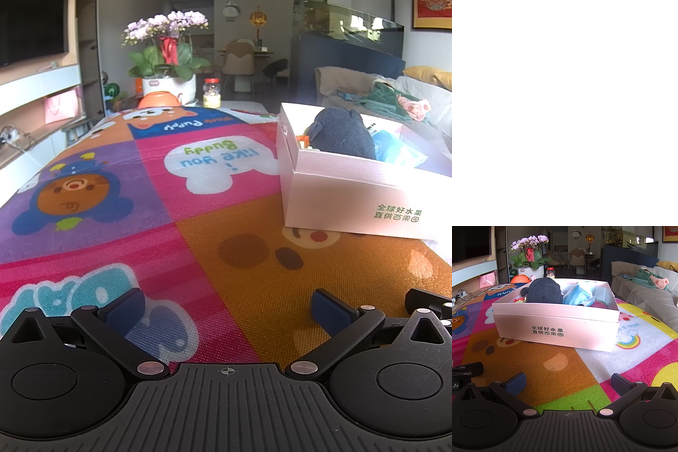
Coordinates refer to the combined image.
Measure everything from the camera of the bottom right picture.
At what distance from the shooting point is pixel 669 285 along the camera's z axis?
3.392 feet

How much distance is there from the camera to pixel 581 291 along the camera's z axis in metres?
0.226

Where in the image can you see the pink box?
(556, 328)

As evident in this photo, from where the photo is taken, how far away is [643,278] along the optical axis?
3.502ft

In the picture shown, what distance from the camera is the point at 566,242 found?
4266mm

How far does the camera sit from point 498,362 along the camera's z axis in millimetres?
170

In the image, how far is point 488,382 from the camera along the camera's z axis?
14.2 centimetres

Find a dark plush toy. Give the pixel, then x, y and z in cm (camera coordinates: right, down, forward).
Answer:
[542,291], at (-4.0, -8.6, 22.0)

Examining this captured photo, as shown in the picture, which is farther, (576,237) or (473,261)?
(576,237)

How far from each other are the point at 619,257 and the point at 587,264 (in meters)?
2.327

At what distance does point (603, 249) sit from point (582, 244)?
363.4 centimetres

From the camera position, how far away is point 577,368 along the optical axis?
6.48 inches

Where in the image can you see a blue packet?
(578, 296)

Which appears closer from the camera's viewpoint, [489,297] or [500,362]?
[500,362]

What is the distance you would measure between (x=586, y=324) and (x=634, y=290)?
40.57 inches

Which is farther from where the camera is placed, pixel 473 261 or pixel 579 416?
pixel 473 261

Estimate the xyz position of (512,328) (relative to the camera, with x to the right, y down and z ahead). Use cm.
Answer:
(-8.4, -1.6, 19.6)

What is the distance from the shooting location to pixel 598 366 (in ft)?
0.545

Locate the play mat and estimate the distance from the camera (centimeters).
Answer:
[532,365], 16.8 centimeters

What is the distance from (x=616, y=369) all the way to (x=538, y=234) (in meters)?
5.391

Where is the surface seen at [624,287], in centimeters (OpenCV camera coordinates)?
(59.7, -52.9, 114.1)
